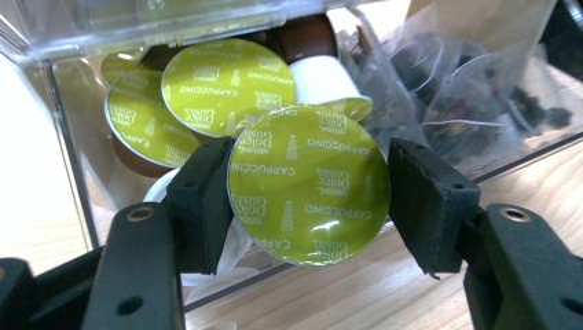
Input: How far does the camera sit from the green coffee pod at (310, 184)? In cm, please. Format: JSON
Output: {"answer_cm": 8.7}
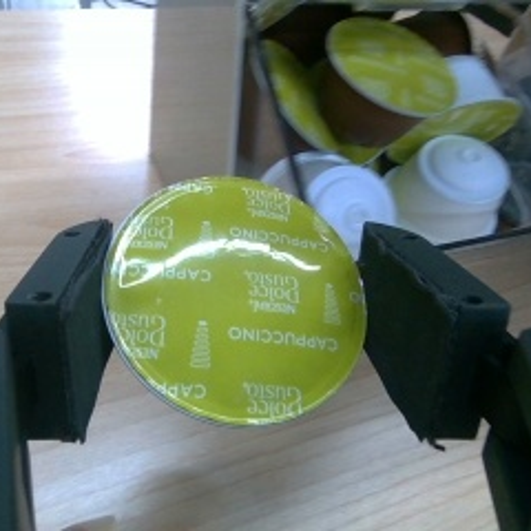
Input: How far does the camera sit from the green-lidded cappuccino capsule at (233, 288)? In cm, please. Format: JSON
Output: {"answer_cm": 8.7}
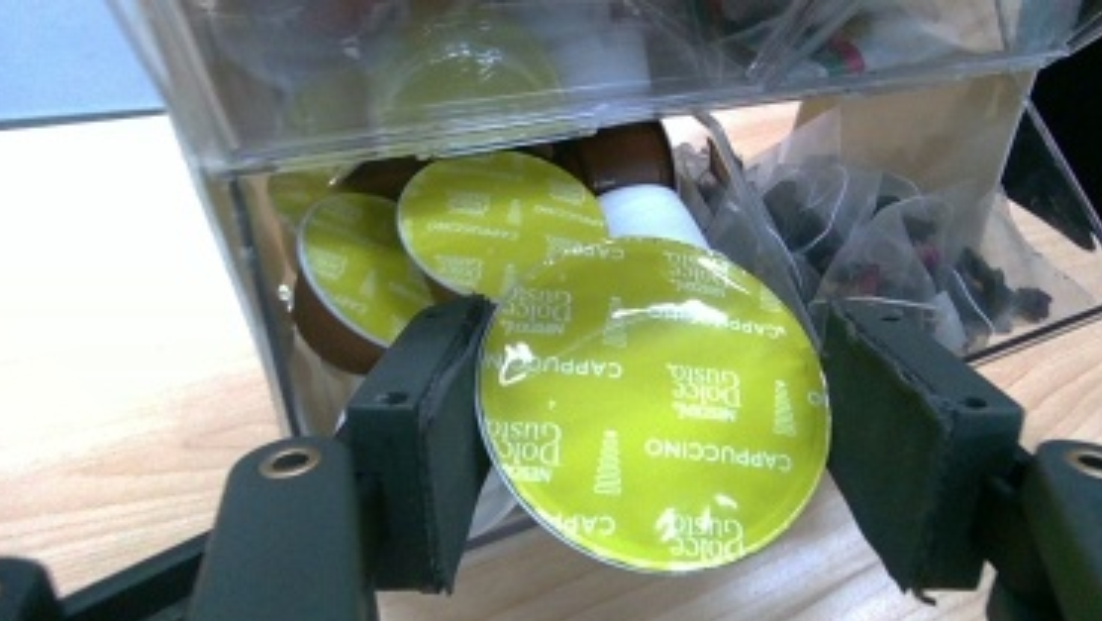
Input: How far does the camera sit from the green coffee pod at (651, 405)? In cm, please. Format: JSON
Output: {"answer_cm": 9.0}
